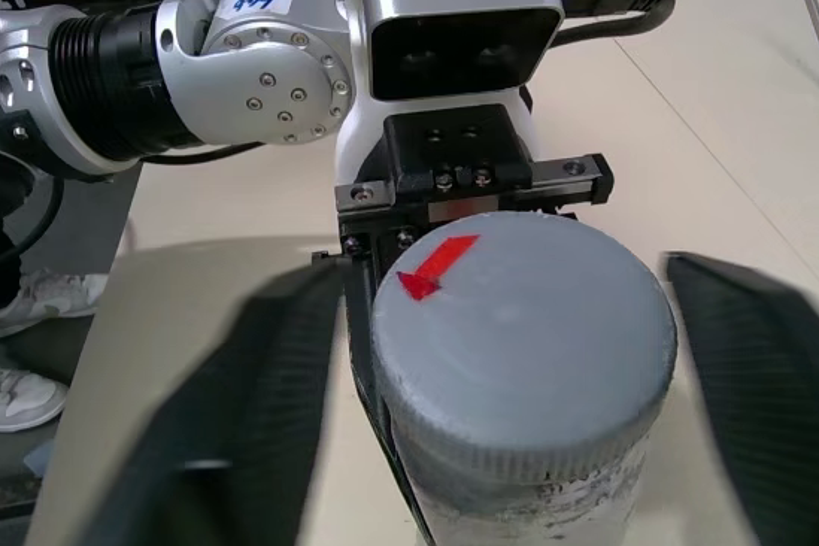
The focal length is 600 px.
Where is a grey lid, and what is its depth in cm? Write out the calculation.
Location: (525, 373)
Endpoints: (375, 347), (675, 347)
Apparent size = 675 - 375 = 300 px
Actual size ≈ 4.4 cm
Depth = focal length × actual size / apparent size = 600 × 4.4 / 300 = 8.8 cm
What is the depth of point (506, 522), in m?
0.091
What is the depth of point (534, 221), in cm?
10.5
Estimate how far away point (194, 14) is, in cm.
21.8
